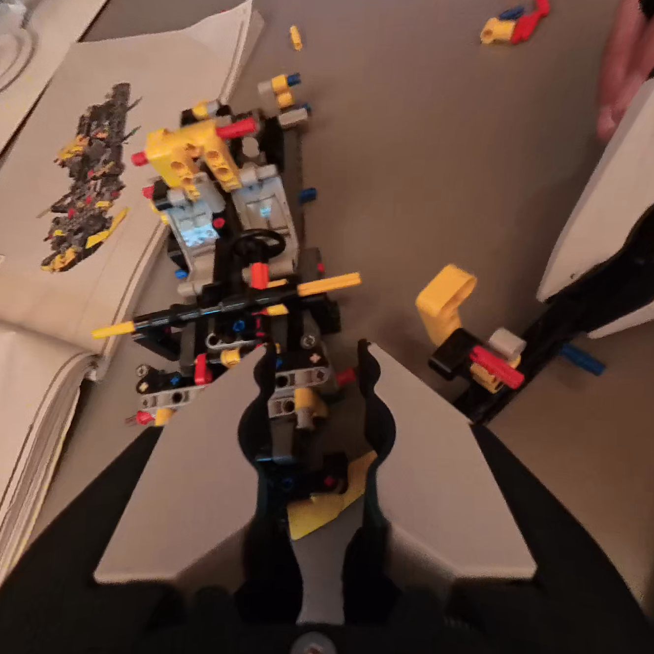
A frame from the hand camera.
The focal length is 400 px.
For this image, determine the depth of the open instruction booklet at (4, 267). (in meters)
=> 0.275
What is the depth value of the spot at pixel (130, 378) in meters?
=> 0.212
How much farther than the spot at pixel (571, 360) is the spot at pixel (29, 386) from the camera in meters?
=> 0.061
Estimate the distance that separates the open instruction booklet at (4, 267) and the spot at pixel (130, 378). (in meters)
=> 0.145
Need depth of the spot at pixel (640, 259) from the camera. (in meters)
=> 0.138
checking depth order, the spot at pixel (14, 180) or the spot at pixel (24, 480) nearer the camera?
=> spot at pixel (24, 480)
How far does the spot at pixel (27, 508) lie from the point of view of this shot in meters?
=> 0.188
